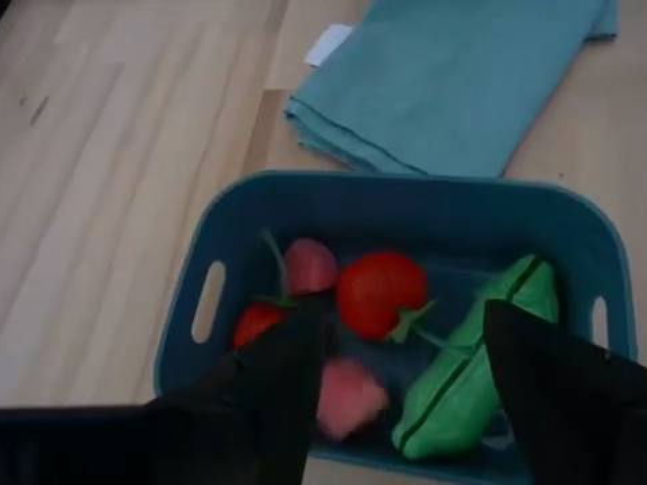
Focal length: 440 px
Prompt: The spot at pixel (x=245, y=315) or the spot at pixel (x=527, y=88), farther from camera?
Response: The spot at pixel (x=527, y=88) is farther.

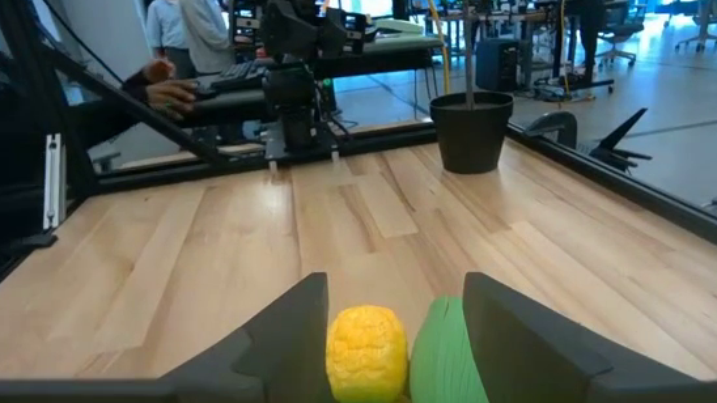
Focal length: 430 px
Prompt: The spot at pixel (x=109, y=35) or the spot at pixel (x=37, y=156), farther from camera?
Response: The spot at pixel (x=109, y=35) is farther.

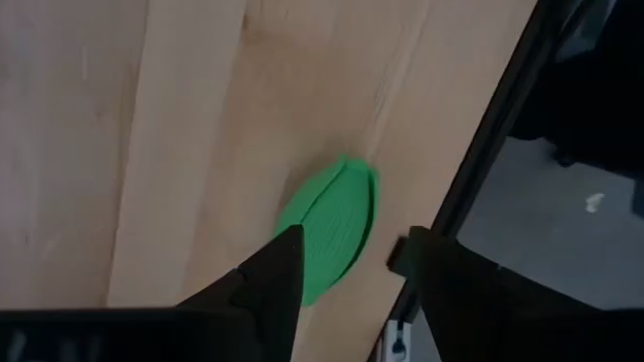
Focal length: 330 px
Prompt: The spot at pixel (x=129, y=42) or the spot at pixel (x=433, y=259), farther from camera?
Response: The spot at pixel (x=129, y=42) is farther.

